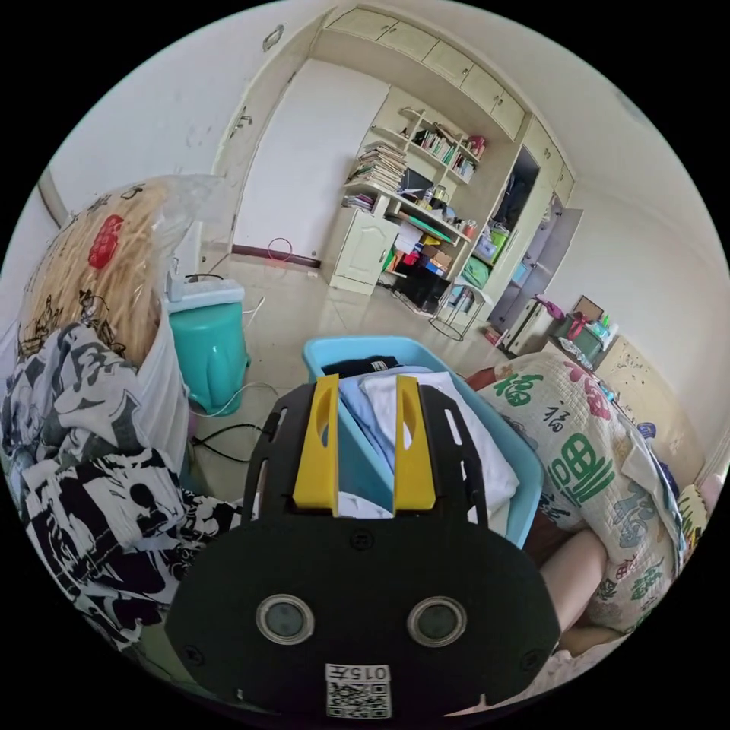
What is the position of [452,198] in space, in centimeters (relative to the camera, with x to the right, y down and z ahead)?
(193.8, -398.7, 382.5)

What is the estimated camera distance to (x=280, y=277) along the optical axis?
3.118 meters

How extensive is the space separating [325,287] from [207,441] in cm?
313.6

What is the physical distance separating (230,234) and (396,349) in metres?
4.233

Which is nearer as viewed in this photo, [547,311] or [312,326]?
[312,326]

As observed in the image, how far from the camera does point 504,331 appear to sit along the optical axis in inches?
196.61

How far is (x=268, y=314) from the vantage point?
86.51 inches

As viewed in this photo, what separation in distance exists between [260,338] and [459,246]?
4.210 m

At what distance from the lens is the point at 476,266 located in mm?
4158

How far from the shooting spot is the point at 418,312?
13.732 feet

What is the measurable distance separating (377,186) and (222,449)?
12.559ft

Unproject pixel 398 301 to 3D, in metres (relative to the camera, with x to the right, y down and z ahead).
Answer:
(0.613, -1.439, 4.328)

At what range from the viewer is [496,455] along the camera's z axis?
2.633ft

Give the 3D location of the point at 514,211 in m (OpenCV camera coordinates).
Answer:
(3.366, -3.685, 3.473)

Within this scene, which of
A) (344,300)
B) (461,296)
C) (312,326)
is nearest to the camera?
(312,326)

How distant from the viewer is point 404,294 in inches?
179.67

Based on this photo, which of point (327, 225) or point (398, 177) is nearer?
point (398, 177)

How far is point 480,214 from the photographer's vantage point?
3.415m

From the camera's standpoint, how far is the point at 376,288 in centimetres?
440.5

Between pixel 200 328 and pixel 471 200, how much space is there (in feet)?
17.529

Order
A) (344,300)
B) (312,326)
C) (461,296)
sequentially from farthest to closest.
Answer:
1. (461,296)
2. (344,300)
3. (312,326)

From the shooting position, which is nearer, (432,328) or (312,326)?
(312,326)

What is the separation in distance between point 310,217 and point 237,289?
3.705m
